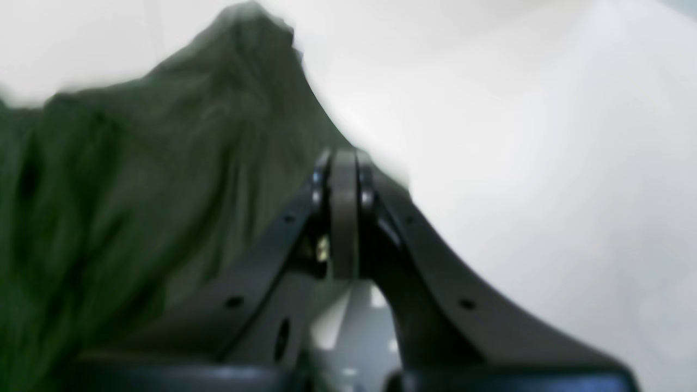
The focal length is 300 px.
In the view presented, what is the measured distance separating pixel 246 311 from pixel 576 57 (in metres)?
0.285

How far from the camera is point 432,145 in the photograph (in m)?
0.221

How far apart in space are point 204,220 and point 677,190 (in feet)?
1.078

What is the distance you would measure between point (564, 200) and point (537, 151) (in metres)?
0.040

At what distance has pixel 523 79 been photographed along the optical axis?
0.224m

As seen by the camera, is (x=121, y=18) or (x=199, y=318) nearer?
(x=199, y=318)

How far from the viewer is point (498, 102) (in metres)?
0.223

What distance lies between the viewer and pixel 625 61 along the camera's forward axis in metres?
0.222

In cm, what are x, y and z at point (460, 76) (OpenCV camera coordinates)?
(8.5, -9.1, 22.6)

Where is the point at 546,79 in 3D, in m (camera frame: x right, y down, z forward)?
(0.149, -0.088, 0.223)

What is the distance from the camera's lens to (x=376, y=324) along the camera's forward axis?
0.205 meters

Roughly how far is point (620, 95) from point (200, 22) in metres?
0.329

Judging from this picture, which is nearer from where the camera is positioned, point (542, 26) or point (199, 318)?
point (199, 318)

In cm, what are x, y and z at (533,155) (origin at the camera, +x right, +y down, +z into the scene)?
(13.4, -2.9, 21.6)

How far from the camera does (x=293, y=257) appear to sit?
2.96 inches

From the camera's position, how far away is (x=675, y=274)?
0.201 meters

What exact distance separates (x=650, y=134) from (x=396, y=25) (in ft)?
0.668

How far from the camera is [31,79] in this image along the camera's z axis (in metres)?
0.241

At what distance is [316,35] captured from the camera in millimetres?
235

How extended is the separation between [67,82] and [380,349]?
32.1cm

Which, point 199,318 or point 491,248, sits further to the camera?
point 491,248
